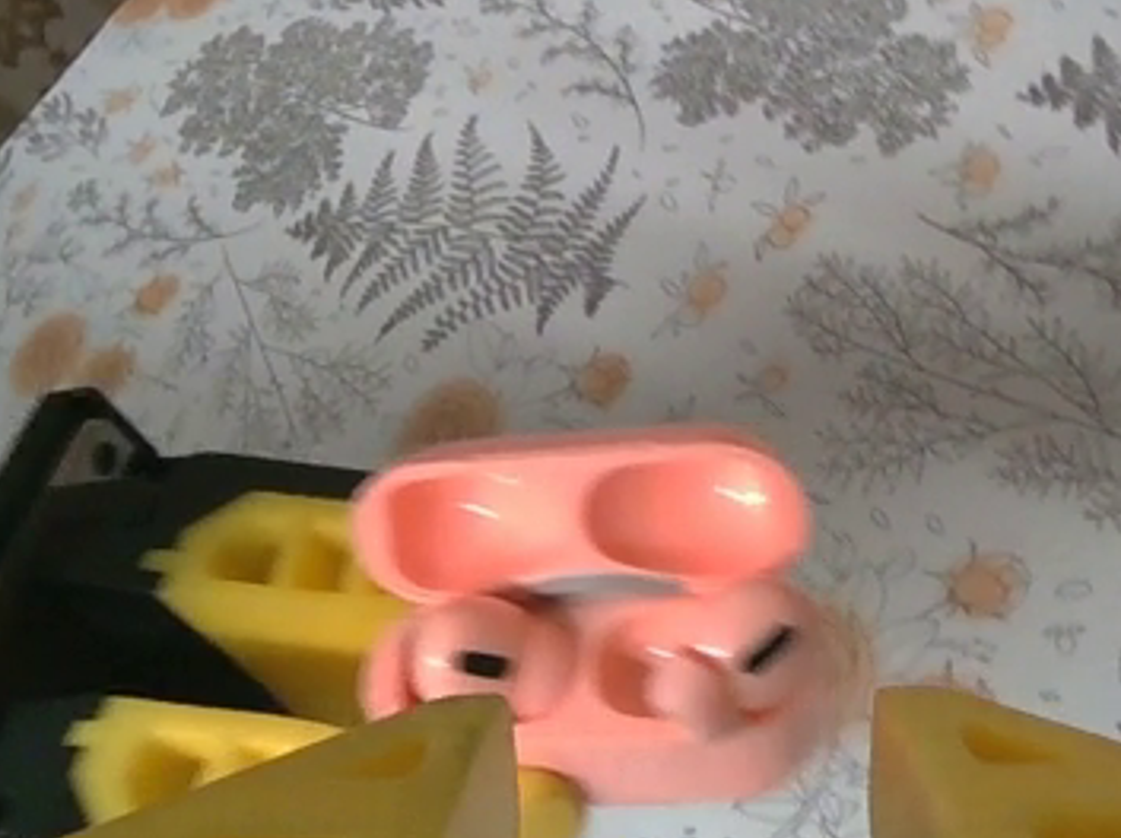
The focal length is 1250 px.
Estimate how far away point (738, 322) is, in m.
0.394
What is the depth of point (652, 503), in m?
0.162
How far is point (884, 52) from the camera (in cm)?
43.1
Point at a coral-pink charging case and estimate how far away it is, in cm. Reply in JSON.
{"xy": [693, 690], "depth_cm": 15.1}
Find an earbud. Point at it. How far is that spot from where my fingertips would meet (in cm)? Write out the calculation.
Where the fingertips would meet: at (695, 747), depth ≈ 9.3 cm
Earbud: at (503, 649), depth ≈ 15.6 cm
Forward = object depth - fingertip depth = 15.6 - 9.3 = 6.3 cm
Right of the fingertips ≈ -2.3 cm
Down from the fingertips ≈ 1.1 cm
Total distance = sqrt(forward^2 + right^2 + down^2) = sqrt(6.3^2 + (-2.3)^2 + 1.1^2) = 6.8 cm
